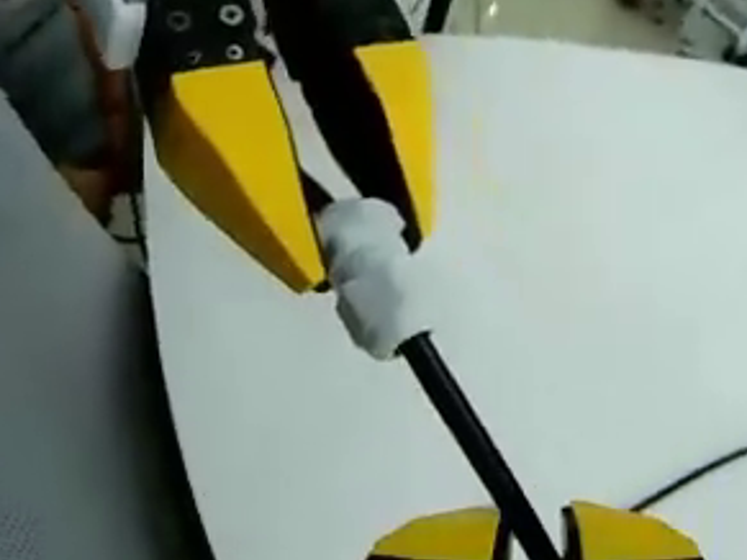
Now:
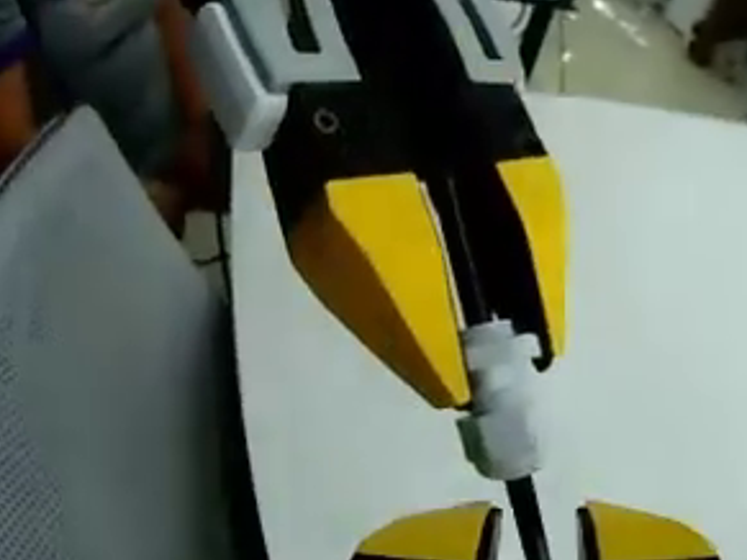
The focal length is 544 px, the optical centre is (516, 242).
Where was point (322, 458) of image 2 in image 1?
[247, 416]
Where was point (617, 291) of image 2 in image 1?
[539, 224]
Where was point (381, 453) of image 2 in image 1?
[305, 405]
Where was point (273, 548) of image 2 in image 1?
[207, 513]
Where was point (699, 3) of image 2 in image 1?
out of view
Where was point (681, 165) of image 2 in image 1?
[602, 98]
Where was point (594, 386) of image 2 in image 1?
[520, 320]
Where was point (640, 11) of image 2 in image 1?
out of view
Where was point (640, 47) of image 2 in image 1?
out of view
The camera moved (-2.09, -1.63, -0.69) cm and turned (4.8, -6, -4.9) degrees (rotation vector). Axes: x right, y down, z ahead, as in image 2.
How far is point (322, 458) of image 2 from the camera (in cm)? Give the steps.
Match in image 1: (247, 416)
Lens distortion: too large to triangulate
Depth by eye ≈ 29.1 cm
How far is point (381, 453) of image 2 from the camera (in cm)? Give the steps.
Match in image 1: (305, 405)
Lens distortion: too large to triangulate
Depth by eye ≈ 30.7 cm
